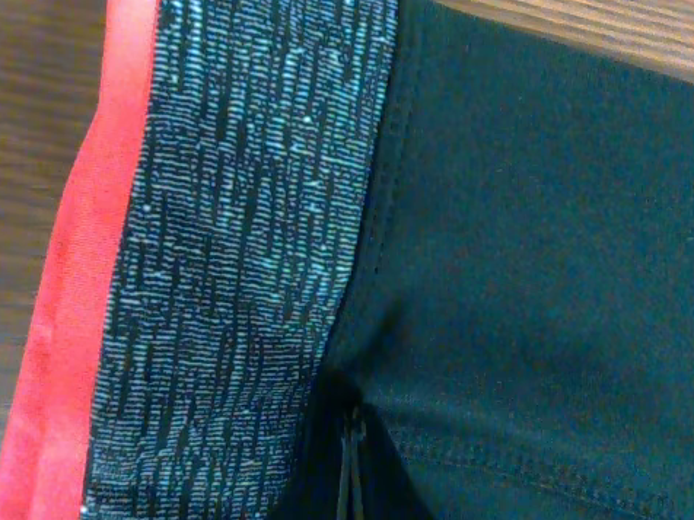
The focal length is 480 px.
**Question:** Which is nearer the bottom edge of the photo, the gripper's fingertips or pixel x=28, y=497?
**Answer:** Pixel x=28, y=497

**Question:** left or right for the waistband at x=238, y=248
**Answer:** Left

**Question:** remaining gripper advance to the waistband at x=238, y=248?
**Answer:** Around 1.7 cm

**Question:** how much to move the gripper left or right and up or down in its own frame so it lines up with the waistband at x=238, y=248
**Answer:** 2.3 cm left and 3.2 cm up

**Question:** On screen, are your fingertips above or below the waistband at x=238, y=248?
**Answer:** Below

